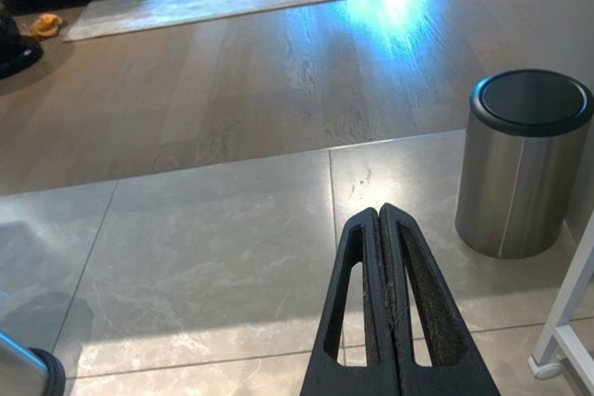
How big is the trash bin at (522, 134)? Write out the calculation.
Actual size ≈ 36.3 cm
Opposite edges: (489, 255), (541, 69)
Apparent size = √((541 - 489)² + (255 - 69)²) = 193 px
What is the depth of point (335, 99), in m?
1.374
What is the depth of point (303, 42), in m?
1.633
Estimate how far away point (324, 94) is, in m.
1.399
